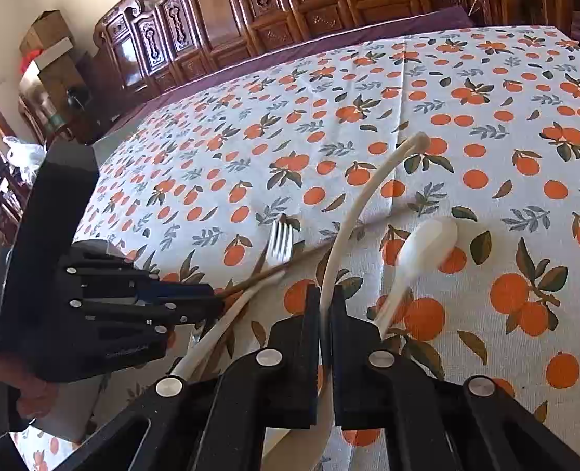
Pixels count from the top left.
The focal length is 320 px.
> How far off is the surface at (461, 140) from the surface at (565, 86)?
17.6 cm
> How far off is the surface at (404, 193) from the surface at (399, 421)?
20.7 cm
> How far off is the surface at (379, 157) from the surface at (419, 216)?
8.4 cm
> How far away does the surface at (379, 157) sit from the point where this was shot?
27.9 cm
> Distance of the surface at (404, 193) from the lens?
23.8 cm
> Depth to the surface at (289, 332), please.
9.6 cm
